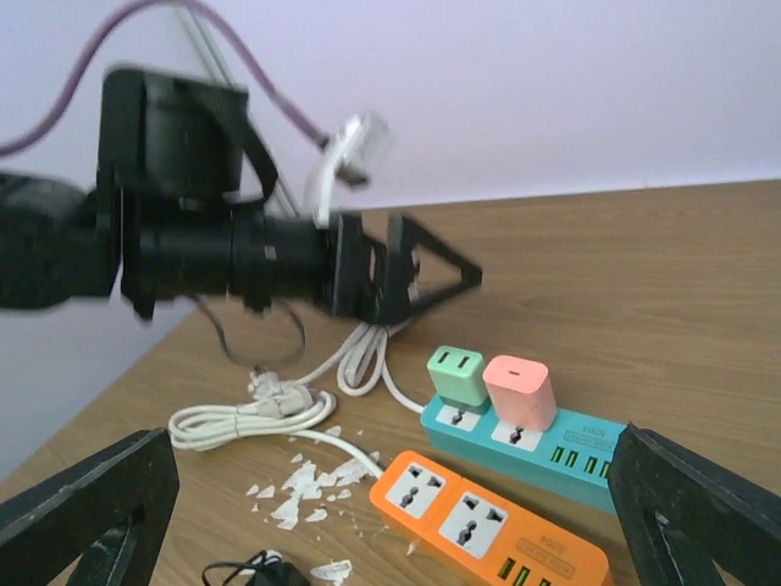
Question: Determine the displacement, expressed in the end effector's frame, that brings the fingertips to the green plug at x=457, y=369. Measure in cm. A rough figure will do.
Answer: Right by 5 centimeters, down by 13 centimeters and forward by 22 centimeters.

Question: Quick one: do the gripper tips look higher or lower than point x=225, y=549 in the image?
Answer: Higher.

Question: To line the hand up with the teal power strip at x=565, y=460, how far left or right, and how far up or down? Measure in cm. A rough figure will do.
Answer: Right by 11 centimeters and down by 16 centimeters.

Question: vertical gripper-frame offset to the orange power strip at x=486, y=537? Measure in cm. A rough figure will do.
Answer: Down by 19 centimeters.

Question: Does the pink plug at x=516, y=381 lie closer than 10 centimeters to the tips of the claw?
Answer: No.

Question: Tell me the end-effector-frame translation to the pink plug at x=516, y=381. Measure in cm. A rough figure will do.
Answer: Right by 8 centimeters, down by 12 centimeters and forward by 19 centimeters.

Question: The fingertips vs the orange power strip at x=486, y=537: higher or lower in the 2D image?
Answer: Higher.

